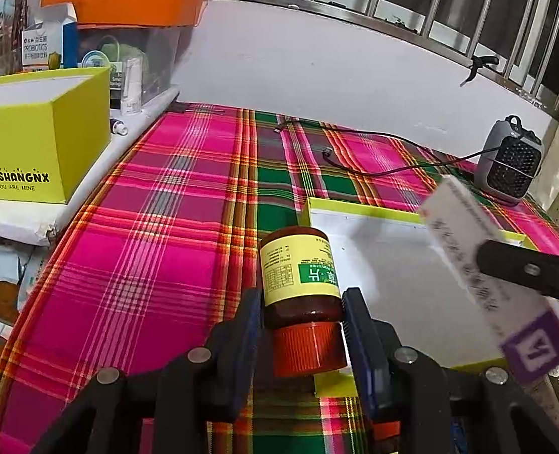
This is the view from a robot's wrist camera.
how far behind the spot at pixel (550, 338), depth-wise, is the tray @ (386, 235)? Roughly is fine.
0.17 m
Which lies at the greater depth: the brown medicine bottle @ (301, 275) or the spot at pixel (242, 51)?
The spot at pixel (242, 51)
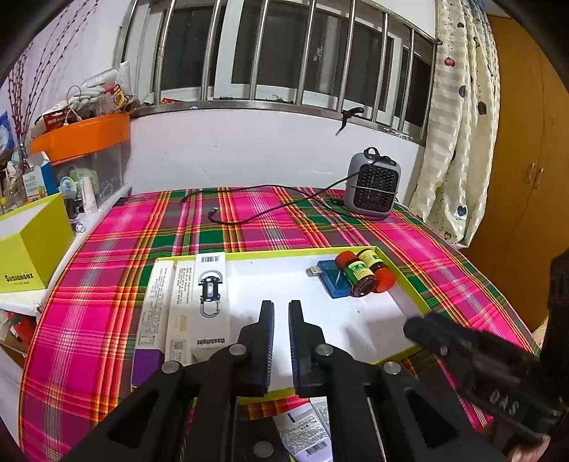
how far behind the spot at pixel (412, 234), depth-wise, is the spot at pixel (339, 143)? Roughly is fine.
0.22 m
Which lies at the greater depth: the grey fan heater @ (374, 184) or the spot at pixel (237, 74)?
The spot at pixel (237, 74)
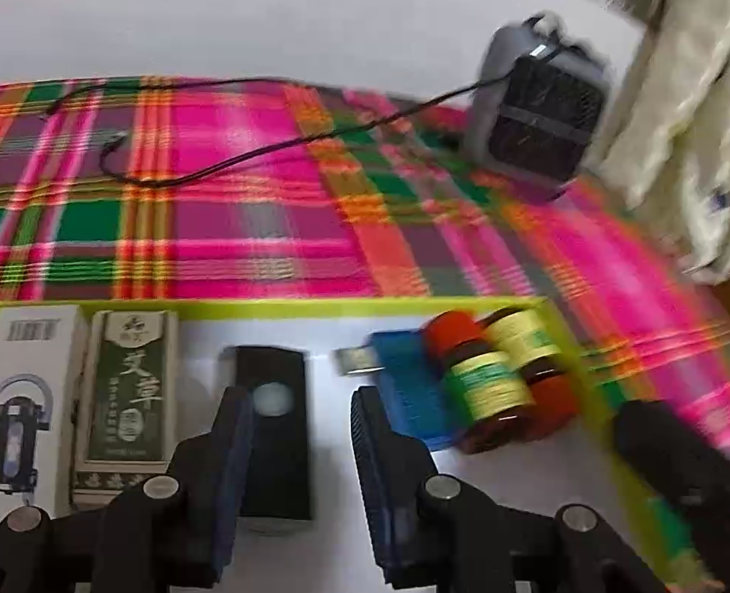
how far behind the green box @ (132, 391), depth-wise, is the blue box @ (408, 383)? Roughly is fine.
0.06 m
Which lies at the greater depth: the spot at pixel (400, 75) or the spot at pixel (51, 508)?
The spot at pixel (400, 75)
